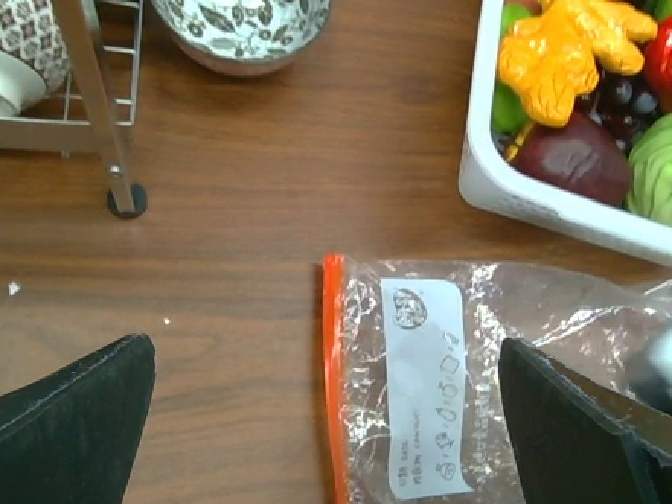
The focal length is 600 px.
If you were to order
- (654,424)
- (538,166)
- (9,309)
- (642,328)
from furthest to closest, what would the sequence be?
(642,328) > (538,166) > (9,309) > (654,424)

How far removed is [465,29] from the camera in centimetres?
48.2

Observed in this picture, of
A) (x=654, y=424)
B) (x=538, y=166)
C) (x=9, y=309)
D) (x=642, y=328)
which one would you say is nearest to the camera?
(x=654, y=424)

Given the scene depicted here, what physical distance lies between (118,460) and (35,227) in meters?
0.28

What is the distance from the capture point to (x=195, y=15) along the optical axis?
1.348ft

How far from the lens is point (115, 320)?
1.164ft

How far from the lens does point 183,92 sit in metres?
0.41

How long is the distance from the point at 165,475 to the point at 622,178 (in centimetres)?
33.7

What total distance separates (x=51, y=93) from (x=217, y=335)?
0.16 m

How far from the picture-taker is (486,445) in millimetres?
385

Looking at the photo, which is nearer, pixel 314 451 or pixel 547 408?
pixel 547 408

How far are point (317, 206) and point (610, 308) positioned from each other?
23.3 centimetres

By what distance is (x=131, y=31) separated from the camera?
406 millimetres

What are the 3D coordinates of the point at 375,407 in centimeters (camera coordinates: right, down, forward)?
(2.5, 9.8, 37.5)

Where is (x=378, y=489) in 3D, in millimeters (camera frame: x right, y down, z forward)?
(26, 145, 361)

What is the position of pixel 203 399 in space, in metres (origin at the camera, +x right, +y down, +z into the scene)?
(-0.078, 0.087, 0.354)

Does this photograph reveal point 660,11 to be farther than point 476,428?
Yes

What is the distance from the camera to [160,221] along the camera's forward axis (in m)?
0.38

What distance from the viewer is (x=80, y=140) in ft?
1.03

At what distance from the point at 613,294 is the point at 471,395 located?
0.474ft

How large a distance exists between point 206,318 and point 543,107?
0.814 ft

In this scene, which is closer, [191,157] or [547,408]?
[547,408]

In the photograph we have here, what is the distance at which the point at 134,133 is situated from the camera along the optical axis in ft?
1.28
